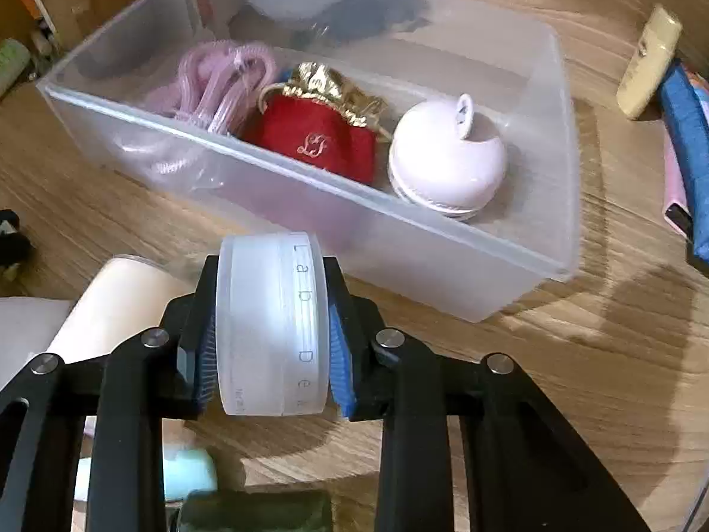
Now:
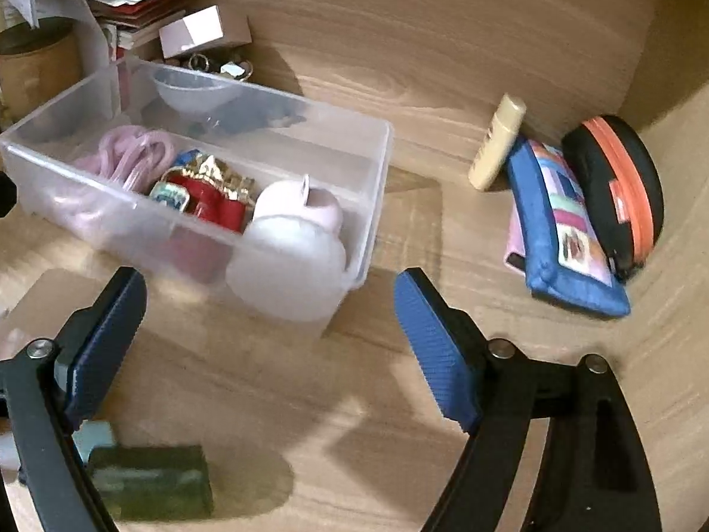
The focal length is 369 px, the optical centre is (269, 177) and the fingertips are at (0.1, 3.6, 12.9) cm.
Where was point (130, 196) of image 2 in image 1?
[224, 144]
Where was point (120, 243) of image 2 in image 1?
[214, 199]
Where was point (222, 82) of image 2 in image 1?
out of view
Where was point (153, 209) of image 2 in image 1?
[259, 161]
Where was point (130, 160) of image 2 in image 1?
[220, 84]
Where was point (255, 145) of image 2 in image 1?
[377, 54]
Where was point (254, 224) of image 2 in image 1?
[398, 169]
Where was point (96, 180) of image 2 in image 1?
[175, 124]
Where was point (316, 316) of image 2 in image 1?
[486, 299]
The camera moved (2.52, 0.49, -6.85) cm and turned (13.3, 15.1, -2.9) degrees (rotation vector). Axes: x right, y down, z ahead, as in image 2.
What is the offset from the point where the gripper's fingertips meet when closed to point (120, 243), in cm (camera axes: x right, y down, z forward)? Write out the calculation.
Match in image 1: (214, 199)
Lens distortion: too large to triangulate
Depth by eye ~ 22.6 cm
Right of the camera ~ -9.8 cm
Down from the camera ~ 4.3 cm
From the fingertips = (right, down, depth) - fingertips = (-9.8, 4.3, 22.6) - (0.1, 3.6, 12.9) = (-9.9, 0.7, 9.7) cm
If I closed now, would that point be between the fingertips? no
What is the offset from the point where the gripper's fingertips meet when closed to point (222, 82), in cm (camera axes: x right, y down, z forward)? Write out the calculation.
Match in image 1: out of view, so can't triangulate
Depth by eye ~ 30.3 cm
Right of the camera ~ -3.9 cm
Down from the camera ~ -8.0 cm
From the fingertips = (right, down, depth) - fingertips = (-3.9, -8.0, 30.3) - (0.1, 3.6, 12.9) = (-4.0, -11.6, 17.4) cm
If I closed now, would that point be between the fingertips? no
